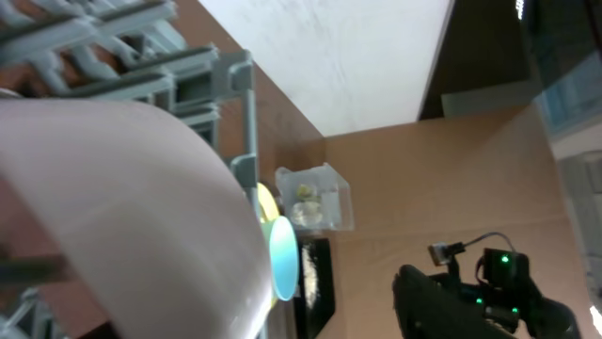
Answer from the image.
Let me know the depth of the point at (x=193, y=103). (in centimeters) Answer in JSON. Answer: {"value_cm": 29.9}
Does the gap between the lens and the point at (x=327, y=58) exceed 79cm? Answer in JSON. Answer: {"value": false}
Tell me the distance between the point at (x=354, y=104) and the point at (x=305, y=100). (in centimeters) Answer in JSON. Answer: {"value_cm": 15.7}
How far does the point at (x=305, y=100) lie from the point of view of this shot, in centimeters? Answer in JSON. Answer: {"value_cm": 82.0}
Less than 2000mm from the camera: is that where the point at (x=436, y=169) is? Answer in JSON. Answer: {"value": true}
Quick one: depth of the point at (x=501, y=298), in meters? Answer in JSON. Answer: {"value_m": 0.534}
